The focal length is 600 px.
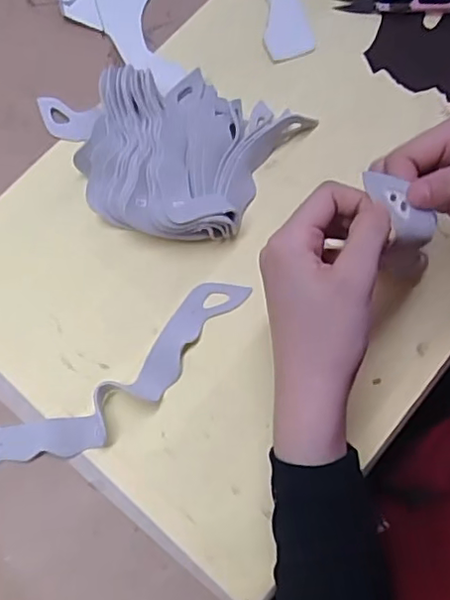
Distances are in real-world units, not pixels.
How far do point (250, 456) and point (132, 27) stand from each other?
0.34 m

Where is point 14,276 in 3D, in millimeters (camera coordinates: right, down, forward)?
(-147, -17, 418)

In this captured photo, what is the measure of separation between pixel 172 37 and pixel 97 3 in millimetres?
67

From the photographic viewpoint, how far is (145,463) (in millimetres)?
390

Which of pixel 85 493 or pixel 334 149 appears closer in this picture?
pixel 85 493

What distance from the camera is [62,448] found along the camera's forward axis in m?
0.39

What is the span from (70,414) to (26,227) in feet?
0.45

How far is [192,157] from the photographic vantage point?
1.345 feet

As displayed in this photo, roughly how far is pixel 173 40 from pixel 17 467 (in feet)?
1.09

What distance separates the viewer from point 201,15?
467 mm

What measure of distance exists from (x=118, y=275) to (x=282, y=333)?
0.15 m

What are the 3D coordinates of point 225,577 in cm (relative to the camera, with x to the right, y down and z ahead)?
(0.0, 16.7, 37.3)

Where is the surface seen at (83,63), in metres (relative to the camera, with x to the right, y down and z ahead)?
(-0.110, -0.183, 0.456)

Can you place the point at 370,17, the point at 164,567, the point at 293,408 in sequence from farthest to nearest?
the point at 370,17
the point at 164,567
the point at 293,408

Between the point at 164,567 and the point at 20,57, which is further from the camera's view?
the point at 20,57

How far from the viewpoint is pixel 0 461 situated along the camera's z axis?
386 millimetres

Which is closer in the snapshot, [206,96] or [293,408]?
[293,408]

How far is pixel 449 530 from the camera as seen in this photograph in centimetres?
38.3

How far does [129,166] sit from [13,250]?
10.3 cm

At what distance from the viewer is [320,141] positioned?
44.7cm

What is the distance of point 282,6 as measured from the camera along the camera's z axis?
468 mm

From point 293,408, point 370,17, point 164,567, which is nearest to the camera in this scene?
point 293,408

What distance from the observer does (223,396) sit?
40.4cm
